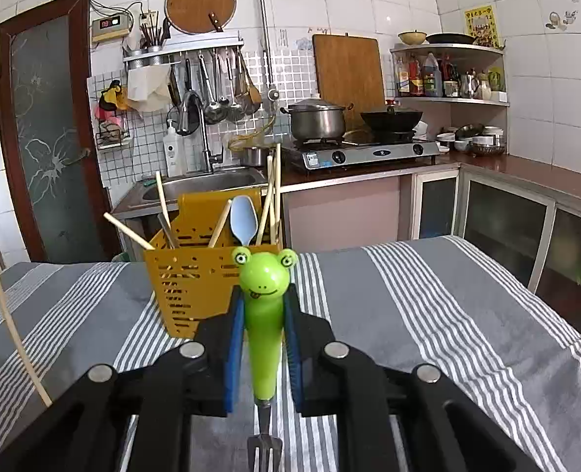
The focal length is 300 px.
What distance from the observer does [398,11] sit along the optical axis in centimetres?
148.5

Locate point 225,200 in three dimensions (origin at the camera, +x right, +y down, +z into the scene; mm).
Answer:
(-79, -42, 360)

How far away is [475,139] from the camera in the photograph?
143.1cm

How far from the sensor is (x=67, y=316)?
36.6 cm

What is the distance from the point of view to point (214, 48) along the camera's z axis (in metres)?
1.234

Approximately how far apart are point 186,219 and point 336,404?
0.336m

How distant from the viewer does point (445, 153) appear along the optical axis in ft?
4.852

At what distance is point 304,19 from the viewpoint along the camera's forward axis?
135.5cm

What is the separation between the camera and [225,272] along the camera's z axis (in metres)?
0.312

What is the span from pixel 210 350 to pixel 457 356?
0.299 m

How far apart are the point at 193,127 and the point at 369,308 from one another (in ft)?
4.066

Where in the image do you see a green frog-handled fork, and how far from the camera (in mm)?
[264, 319], 112 mm

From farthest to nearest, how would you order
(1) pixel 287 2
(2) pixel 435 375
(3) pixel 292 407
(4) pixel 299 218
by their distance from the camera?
(1) pixel 287 2
(4) pixel 299 218
(3) pixel 292 407
(2) pixel 435 375

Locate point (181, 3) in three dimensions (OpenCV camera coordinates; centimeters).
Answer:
(-52.5, -116.9, 111.2)

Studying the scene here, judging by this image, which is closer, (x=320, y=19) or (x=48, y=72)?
(x=48, y=72)

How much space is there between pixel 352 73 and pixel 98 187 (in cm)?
154.5

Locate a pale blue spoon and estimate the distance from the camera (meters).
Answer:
(243, 218), 0.360 meters

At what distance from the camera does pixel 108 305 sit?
0.402 m

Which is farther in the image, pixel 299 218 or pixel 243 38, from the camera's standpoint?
pixel 243 38
